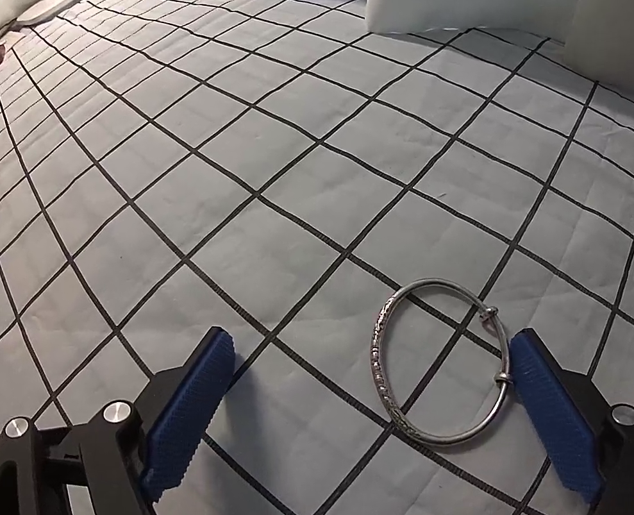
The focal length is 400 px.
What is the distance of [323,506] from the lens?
97mm

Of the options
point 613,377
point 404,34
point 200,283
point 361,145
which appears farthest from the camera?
point 404,34

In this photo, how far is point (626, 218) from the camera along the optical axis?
13.2cm

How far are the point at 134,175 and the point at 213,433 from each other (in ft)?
0.416

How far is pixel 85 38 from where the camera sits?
300 millimetres

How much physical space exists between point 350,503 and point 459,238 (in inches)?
3.87

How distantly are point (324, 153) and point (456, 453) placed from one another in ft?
0.425

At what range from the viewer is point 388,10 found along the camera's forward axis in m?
0.210

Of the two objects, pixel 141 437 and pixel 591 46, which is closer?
pixel 141 437

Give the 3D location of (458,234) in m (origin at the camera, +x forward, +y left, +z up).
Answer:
(0.139, -0.052, 0.008)

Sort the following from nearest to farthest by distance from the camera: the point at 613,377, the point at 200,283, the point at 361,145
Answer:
1. the point at 613,377
2. the point at 200,283
3. the point at 361,145

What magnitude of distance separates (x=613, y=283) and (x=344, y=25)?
0.227 metres

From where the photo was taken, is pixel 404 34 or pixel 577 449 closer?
pixel 577 449

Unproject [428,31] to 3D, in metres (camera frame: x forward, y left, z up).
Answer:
(0.223, -0.070, 0.150)

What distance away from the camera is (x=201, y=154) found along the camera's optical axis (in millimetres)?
178

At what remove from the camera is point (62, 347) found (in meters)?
0.132

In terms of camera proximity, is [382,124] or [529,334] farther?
[382,124]

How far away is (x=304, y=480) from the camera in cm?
10.2

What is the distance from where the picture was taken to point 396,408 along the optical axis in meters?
0.110

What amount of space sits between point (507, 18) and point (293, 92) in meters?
0.162

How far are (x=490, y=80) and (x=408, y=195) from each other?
10.2cm

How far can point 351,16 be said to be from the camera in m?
0.242

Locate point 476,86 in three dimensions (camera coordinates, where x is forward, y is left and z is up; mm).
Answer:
(186, -85, 93)
